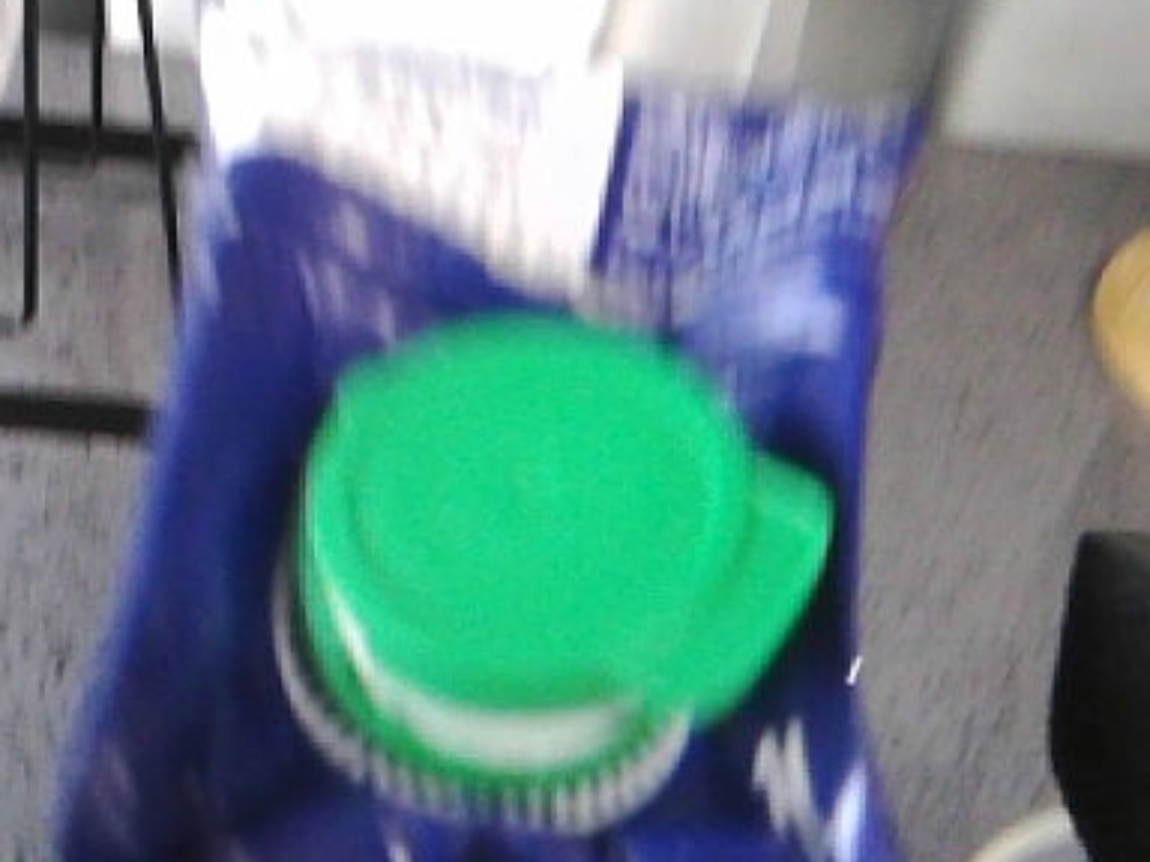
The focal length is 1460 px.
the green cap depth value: 9.8 centimetres.
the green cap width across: 3.4 centimetres.
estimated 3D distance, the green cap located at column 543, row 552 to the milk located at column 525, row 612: 0.4 centimetres.
